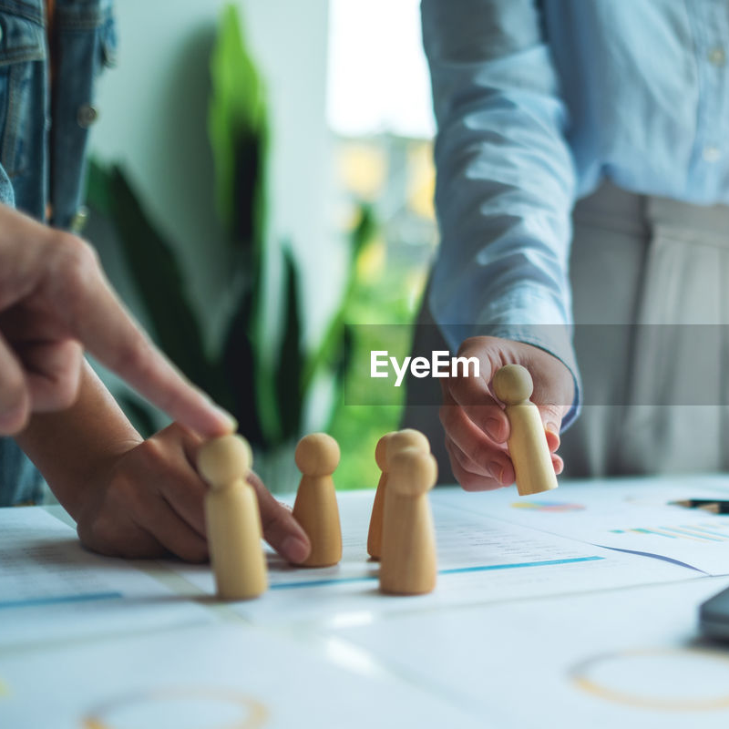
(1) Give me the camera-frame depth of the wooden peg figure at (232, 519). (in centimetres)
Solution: 39.1 centimetres
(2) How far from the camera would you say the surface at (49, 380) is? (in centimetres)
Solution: 38.1 centimetres
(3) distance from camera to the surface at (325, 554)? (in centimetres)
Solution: 44.8 centimetres
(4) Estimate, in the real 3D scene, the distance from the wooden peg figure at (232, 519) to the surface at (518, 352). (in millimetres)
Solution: 209 millimetres
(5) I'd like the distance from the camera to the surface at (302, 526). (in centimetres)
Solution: 44.8 centimetres
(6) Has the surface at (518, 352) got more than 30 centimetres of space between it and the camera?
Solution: Yes
